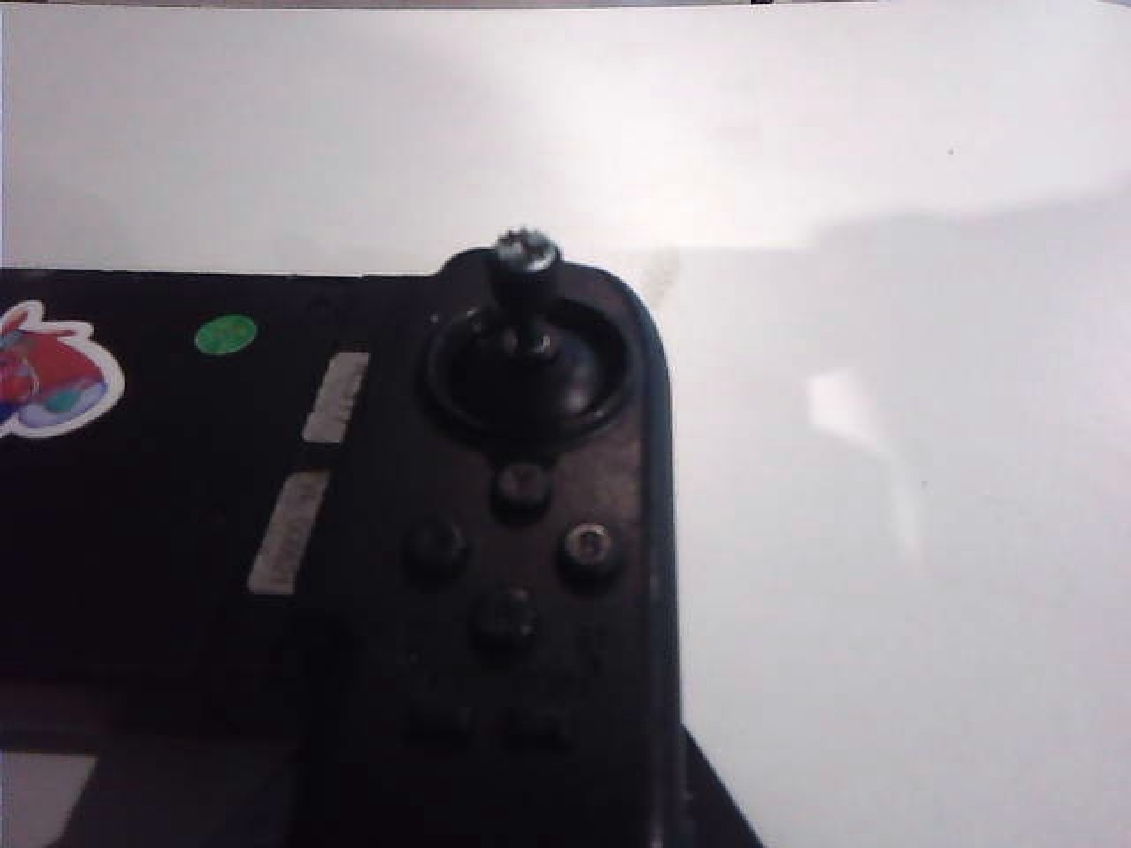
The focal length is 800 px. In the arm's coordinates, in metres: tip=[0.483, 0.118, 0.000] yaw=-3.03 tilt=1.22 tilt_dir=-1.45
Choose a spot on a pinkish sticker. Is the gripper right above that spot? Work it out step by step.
Pinkish sticker: pixel (60, 380)
Spot straight below the gripper: (500, 734)
Gap right in the picture: about -0.076 m
Gap up in the picture: about 0.056 m
Picture right, in the arm's axes = (cos(yaw), sin(yaw)) = (cos(-3.03), sin(-3.03)) = (-0.994, -0.111)
Picture up, in the arm's axes = (-sin(yaw), cos(yaw)) = (0.111, -0.994)
Move = gap right * picture right + gap up * picture up = -0.076 * (-0.994, -0.111) + 0.056 * (0.111, -0.994) = (0.082, -0.047) m
Goal = tip + move = (0.483, 0.118) + (0.082, -0.047) = (0.565, 0.071) m
Distance to move = sqrt(0.082^2 + (-0.047)^2) = 0.095 m
Lined up (within 0.02 m)? 0.095 >= 0.02, so no
